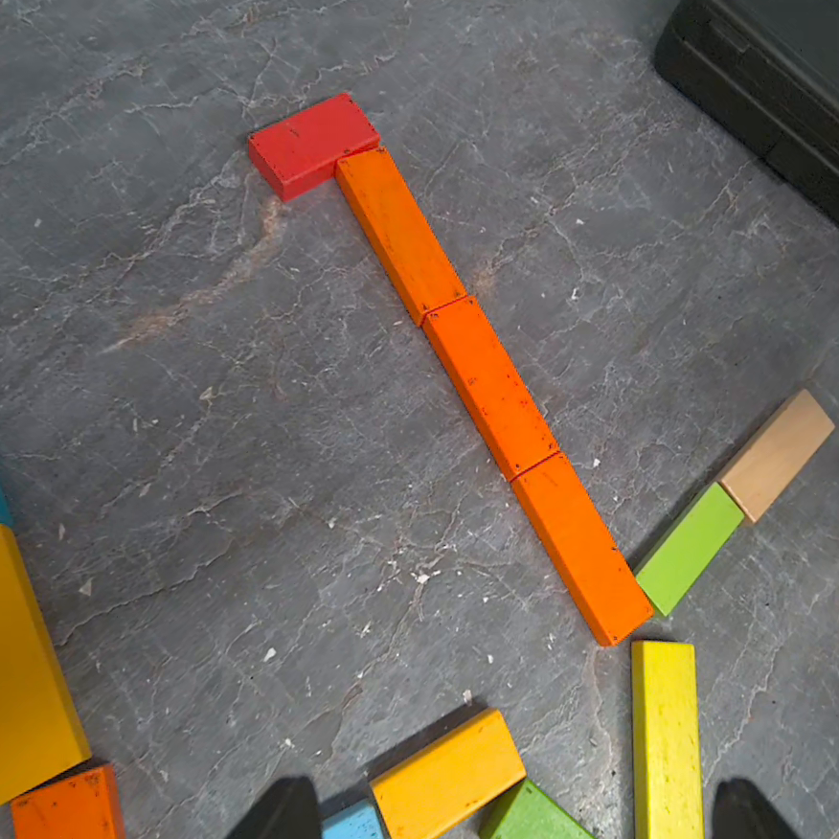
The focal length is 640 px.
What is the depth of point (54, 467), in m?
0.265
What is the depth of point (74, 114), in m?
0.308
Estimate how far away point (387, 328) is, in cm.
32.8
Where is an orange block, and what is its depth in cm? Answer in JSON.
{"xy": [569, 524], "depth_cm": 31.4}
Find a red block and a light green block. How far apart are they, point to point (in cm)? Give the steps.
Red block: at (294, 152), depth: about 32.4 cm
Light green block: at (709, 524), depth: about 34.2 cm
Gap across the image: about 27.9 cm
Depth gap = 34.2 - 32.4 = 1.8 cm
Distance = sqrt(gap across the image^2 + depth gap^2) = sqrt(27.9^2 + 1.8^2) = 28.0 cm
